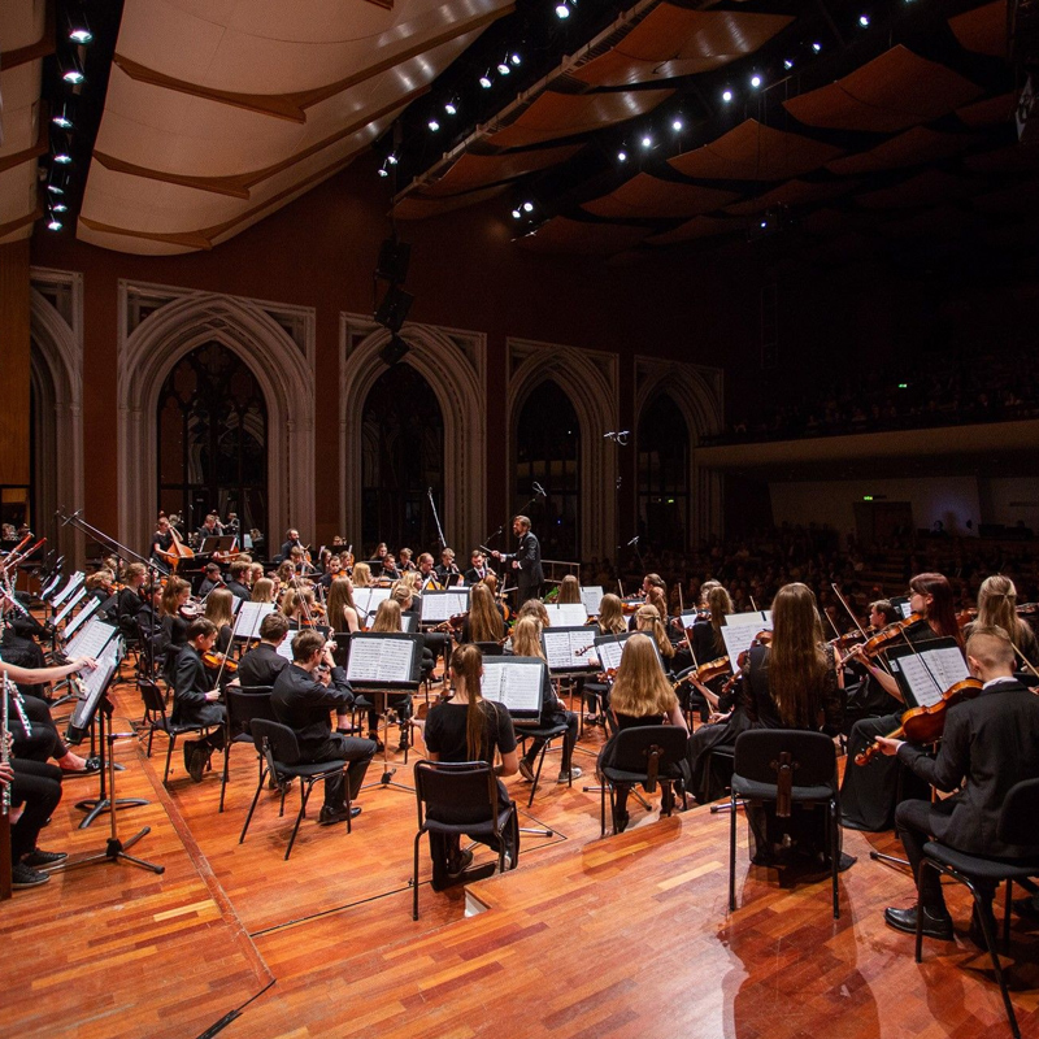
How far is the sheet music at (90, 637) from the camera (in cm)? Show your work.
Edge pixels: (101, 620), (70, 661)
Actual size ≈ 32.6 cm
Apparent size = √((101 − 70)² + (661 − 620)²) = 51 px
Focal length ≈ 810 px
Depth = focal length × actual size / apparent size = 810 × 32.6 / 51 = 517.8 cm
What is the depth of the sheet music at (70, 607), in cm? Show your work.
Edge pixels: (85, 589), (53, 623)
Actual size ≈ 43.4 cm
Apparent size = √((85 − 53)² + (623 − 589)²) = 47 px
Depth = focal length × actual size / apparent size = 810 × 43.4 / 47 = 748.0 cm
